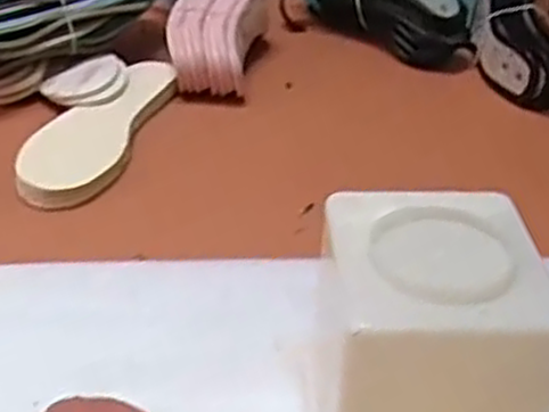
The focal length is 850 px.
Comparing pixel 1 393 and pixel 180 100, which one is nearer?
pixel 1 393

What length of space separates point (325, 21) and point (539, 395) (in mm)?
634

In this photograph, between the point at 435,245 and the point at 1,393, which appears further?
the point at 1,393

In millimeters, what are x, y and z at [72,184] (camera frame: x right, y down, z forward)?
(-150, -16, 638)

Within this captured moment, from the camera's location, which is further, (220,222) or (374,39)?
(374,39)

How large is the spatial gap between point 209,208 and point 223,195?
21 mm

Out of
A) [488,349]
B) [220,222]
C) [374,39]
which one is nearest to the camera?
[488,349]

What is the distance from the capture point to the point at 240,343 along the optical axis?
494 millimetres

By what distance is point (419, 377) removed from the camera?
36.5cm

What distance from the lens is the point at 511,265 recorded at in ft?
1.300

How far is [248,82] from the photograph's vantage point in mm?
818

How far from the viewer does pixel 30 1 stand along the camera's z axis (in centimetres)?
78.0

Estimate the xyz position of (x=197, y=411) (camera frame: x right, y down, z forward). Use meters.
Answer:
(-0.041, 0.110, 0.459)

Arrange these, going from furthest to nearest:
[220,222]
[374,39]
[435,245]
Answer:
[374,39], [220,222], [435,245]

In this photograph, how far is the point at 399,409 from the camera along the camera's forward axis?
0.370 m

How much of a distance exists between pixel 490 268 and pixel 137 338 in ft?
0.685

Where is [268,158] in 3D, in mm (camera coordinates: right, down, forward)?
(-5, -40, 724)

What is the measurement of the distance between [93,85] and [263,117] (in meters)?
0.153

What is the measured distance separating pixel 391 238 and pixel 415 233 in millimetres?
14

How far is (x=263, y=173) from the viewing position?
70.7cm

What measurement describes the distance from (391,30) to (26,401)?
56.8 cm

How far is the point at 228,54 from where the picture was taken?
76.7 centimetres

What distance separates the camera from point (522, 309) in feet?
1.225
